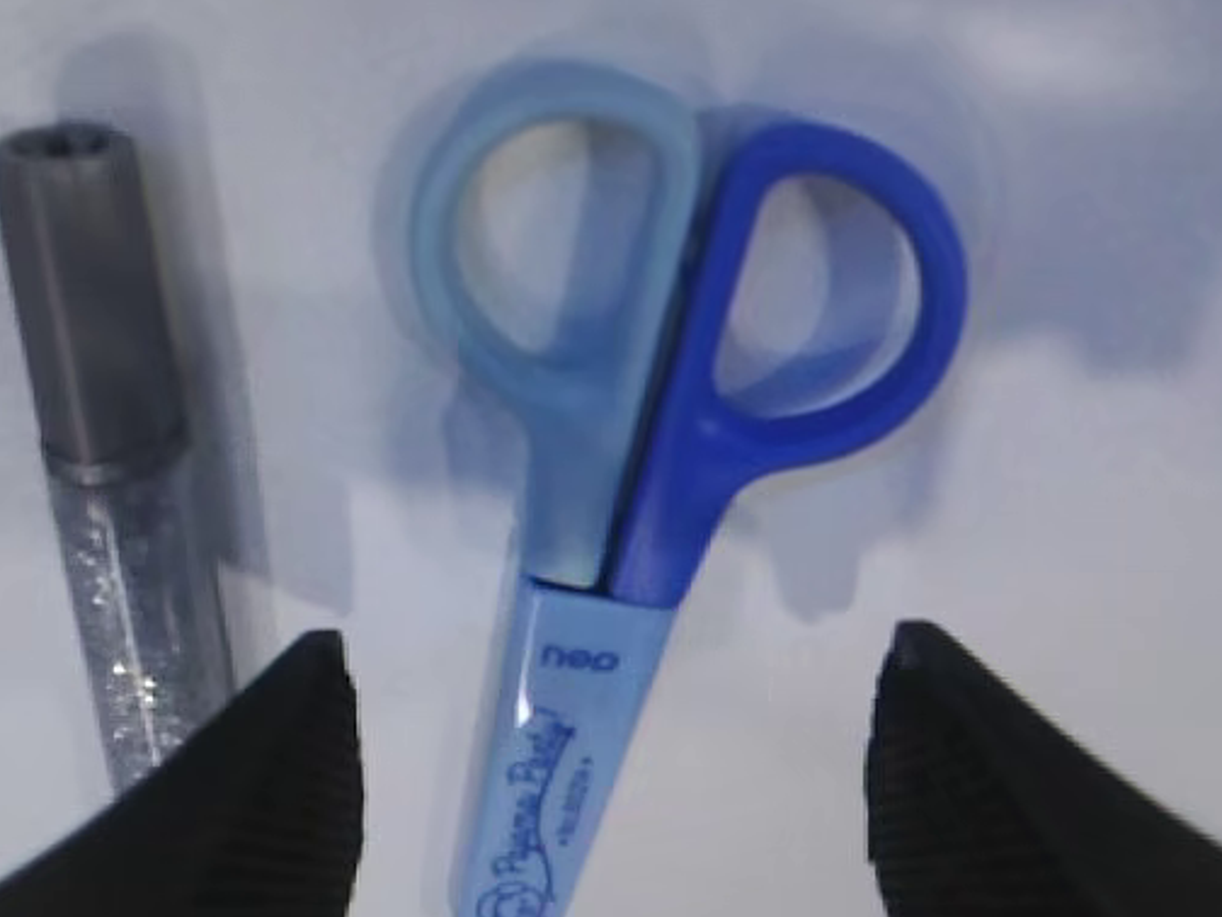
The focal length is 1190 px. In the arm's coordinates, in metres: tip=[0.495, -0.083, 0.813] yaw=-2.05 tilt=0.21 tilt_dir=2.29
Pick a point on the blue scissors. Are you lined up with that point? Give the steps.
Blue scissors: at (638, 532)
Going straight down, the gripper lands at: (612, 595)
Gap right in the picture ≈ 0.002 m
Gap up in the picture ≈ 0.007 m
Picture right, in the arm's axes = (cos(yaw), sin(yaw)) = (cos(-2.05), sin(-2.05)) = (-0.461, -0.887)
Picture up, in the arm's axes = (-sin(yaw), cos(yaw)) = (0.887, -0.461)
Move = gap right × picture right + gap up × picture up = 0.002 × (-0.461, -0.887) + 0.007 × (0.887, -0.461) = (0.005, -0.005) m
New position = tip + move = (0.495, -0.083) + (0.005, -0.005) = (0.500, -0.088) m
Distance to move = √(0.005² + (-0.005)²) = 0.007 m
Lined up (within 0.02 m)? 0.007 < 0.02, so yes
